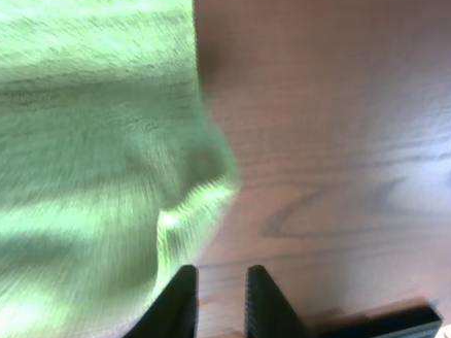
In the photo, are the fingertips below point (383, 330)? no
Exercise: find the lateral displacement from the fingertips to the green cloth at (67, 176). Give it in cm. 9.6 cm left
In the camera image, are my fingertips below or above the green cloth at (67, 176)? below
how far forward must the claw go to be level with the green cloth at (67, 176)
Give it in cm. 11.2 cm
